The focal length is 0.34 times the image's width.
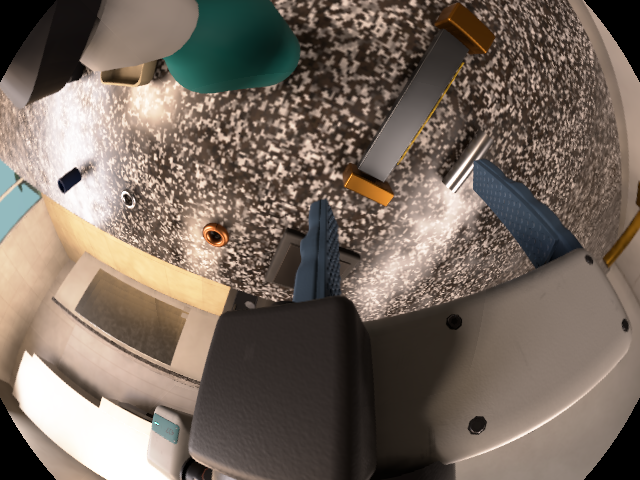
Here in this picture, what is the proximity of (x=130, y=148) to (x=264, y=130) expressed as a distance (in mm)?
178

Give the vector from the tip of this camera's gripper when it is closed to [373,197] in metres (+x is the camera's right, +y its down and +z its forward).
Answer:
(0.039, -0.020, 0.051)

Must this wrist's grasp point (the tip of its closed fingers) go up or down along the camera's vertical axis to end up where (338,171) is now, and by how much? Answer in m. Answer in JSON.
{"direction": "up", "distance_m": 0.048}

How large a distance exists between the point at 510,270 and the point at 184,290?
2.580 meters

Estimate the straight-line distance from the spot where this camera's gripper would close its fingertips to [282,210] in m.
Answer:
0.109

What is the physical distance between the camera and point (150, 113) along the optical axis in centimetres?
14.8

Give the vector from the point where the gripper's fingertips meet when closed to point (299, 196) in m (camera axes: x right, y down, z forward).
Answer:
(-0.030, -0.027, 0.084)

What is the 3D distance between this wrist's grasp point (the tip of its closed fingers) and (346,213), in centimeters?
9.9

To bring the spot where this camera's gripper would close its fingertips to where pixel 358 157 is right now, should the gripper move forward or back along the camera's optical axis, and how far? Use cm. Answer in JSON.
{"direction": "forward", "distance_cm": 5.4}

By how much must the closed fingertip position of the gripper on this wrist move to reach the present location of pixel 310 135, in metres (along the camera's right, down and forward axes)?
(-0.017, -0.075, 0.041)

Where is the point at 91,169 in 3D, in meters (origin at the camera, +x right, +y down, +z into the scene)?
(-0.345, -0.106, 0.178)

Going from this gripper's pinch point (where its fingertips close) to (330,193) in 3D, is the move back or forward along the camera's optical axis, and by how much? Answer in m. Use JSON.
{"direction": "forward", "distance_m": 0.081}

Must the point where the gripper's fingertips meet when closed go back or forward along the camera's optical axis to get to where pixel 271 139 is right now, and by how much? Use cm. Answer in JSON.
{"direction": "forward", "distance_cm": 4.4}

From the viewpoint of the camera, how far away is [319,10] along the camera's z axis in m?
0.100

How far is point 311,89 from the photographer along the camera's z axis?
14.9 centimetres

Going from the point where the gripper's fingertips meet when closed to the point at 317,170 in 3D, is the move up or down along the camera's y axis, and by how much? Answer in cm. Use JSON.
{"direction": "up", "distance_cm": 4.9}

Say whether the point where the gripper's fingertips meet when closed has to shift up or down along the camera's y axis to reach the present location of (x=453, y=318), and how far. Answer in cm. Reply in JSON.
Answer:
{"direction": "down", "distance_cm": 3.7}

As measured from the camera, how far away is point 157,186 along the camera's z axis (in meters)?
0.208

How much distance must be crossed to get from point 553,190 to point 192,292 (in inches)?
102.99

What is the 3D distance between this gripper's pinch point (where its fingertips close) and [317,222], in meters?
0.026
